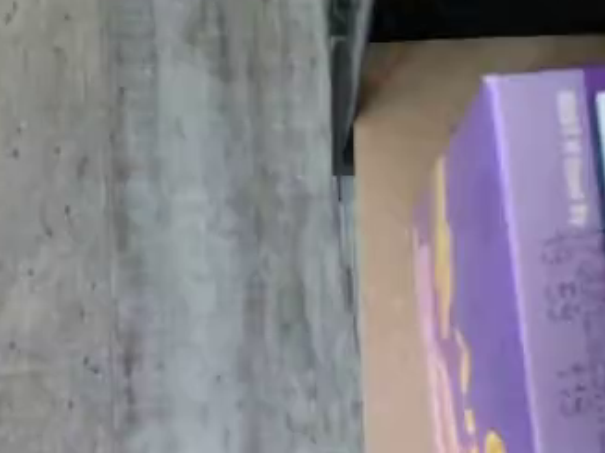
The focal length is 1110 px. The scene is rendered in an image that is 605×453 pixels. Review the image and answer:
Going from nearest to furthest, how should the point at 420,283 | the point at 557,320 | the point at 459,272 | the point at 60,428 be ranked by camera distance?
1. the point at 557,320
2. the point at 459,272
3. the point at 420,283
4. the point at 60,428

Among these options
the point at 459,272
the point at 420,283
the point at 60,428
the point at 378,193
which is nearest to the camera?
the point at 459,272

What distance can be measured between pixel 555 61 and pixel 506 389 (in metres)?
0.221

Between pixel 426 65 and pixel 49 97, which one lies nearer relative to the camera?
pixel 426 65

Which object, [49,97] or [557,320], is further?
[49,97]

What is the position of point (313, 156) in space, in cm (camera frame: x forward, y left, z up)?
(42.8, -0.4, 2.7)

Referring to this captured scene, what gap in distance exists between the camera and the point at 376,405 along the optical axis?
348mm

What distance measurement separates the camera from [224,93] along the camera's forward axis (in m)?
0.431

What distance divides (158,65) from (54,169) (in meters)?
0.055

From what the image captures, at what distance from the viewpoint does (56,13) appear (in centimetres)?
43.3

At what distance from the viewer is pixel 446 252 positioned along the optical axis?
0.222m

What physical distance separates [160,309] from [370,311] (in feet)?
0.336

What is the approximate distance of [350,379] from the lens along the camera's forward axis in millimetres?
419

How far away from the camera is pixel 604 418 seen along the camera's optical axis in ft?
0.474

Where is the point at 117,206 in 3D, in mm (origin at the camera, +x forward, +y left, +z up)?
(425, 69, 8)

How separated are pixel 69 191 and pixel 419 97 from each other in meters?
0.145

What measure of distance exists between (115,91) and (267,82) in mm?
57

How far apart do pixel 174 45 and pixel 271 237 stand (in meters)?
0.083

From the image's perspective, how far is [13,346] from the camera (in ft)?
1.371

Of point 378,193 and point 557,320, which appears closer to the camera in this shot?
point 557,320

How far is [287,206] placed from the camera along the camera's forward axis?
426 millimetres

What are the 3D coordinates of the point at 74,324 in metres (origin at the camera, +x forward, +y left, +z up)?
(0.419, 0.084, -0.036)

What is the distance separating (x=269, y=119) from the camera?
0.430 metres
